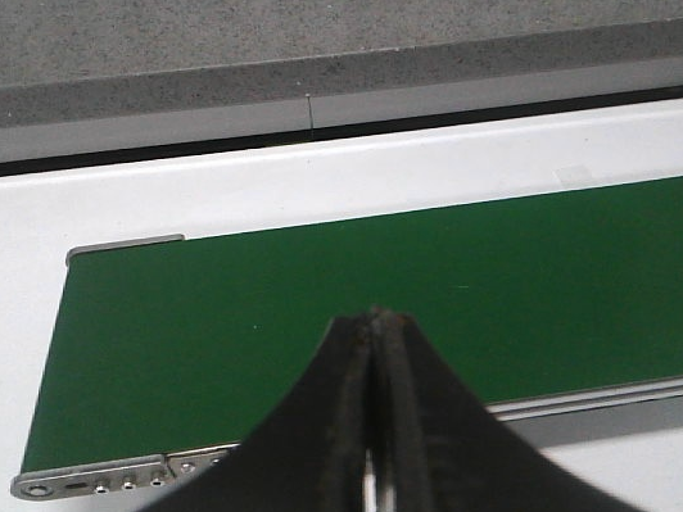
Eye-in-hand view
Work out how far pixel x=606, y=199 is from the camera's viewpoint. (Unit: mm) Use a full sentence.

The camera sees pixel x=606, y=199 at a depth of 435 millimetres.

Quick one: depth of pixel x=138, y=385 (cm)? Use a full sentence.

The depth of pixel x=138, y=385 is 37.3 centimetres.

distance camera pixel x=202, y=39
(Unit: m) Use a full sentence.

Along the camera's viewing axis, pixel x=202, y=39 is 0.546 metres out.

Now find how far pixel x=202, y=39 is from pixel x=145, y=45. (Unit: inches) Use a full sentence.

In the real scene, pixel x=145, y=45 and pixel x=202, y=39 are separated by 1.9 inches, point to point.

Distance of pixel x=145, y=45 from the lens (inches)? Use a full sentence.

Looking through the camera, pixel x=145, y=45 is about 21.5 inches away.

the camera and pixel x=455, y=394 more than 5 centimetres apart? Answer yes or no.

Yes

